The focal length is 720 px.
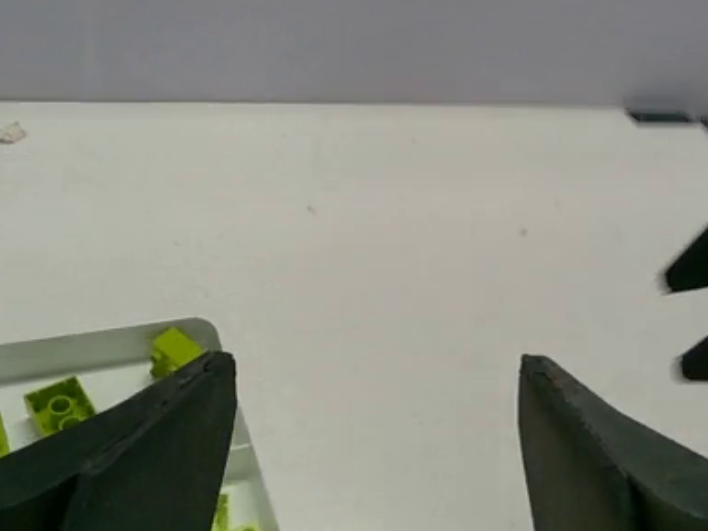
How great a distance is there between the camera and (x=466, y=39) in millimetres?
773

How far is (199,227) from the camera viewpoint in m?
0.603

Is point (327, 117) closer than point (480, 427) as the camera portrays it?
No

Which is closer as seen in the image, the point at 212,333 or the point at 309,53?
the point at 212,333

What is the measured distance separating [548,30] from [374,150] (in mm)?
254

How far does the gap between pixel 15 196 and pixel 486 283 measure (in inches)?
15.44

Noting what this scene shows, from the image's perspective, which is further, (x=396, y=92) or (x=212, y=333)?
(x=396, y=92)

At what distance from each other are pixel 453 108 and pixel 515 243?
0.227 metres

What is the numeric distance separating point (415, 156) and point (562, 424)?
65.5 cm

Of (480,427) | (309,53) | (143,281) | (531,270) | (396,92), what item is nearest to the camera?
(480,427)

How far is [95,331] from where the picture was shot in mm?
469

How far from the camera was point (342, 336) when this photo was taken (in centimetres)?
54.8

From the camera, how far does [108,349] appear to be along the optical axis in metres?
0.480

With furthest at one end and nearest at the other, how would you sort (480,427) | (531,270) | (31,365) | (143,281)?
(531,270) → (143,281) → (480,427) → (31,365)

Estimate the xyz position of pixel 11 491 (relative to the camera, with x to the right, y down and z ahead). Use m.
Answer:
(-0.036, 0.024, 0.078)

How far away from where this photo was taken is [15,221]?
1.851 ft

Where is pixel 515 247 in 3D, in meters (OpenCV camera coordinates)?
(0.153, -0.017, 0.670)

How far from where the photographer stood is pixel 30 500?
7.4cm

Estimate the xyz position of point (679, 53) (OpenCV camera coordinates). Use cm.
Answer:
(41.3, -26.8, 88.8)

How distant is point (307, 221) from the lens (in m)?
0.635

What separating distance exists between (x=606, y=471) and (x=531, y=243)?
614mm

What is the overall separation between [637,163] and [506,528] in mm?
531

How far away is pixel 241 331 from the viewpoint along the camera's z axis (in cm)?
53.2
